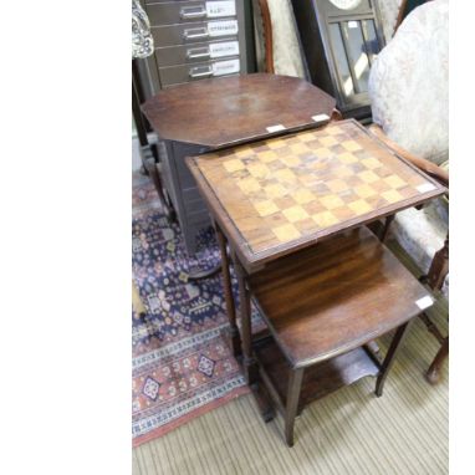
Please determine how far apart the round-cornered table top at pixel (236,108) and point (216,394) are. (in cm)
86.8 centimetres
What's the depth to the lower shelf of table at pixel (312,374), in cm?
142.0 centimetres
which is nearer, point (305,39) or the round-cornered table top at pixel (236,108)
The round-cornered table top at pixel (236,108)
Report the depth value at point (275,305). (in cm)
116.5 centimetres
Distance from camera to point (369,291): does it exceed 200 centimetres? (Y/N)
N
